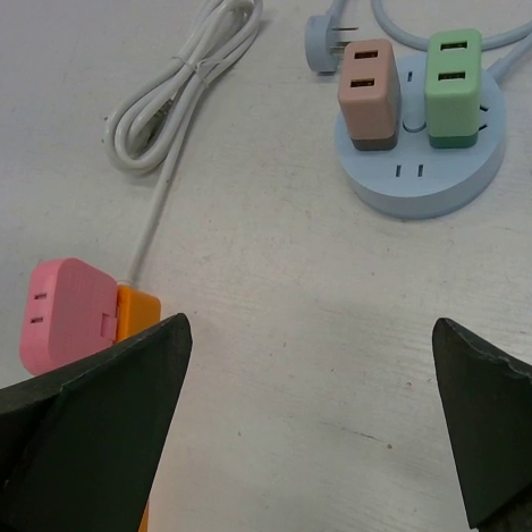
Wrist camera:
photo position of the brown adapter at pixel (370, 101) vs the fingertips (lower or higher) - Higher
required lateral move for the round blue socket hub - Right
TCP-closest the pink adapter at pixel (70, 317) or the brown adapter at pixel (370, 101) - The brown adapter
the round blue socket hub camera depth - 25.0 cm
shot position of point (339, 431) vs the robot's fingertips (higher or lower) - Lower
